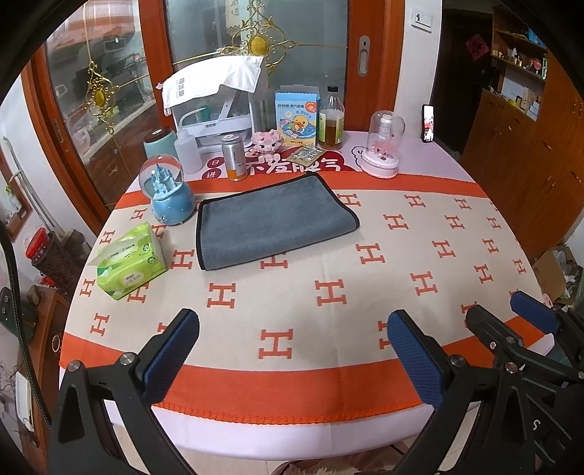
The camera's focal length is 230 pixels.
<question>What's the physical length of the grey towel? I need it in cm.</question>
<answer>29.7 cm</answer>
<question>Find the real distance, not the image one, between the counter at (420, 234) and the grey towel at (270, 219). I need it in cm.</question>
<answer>31.4 cm</answer>
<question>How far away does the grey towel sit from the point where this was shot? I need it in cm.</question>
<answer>43.5 cm</answer>
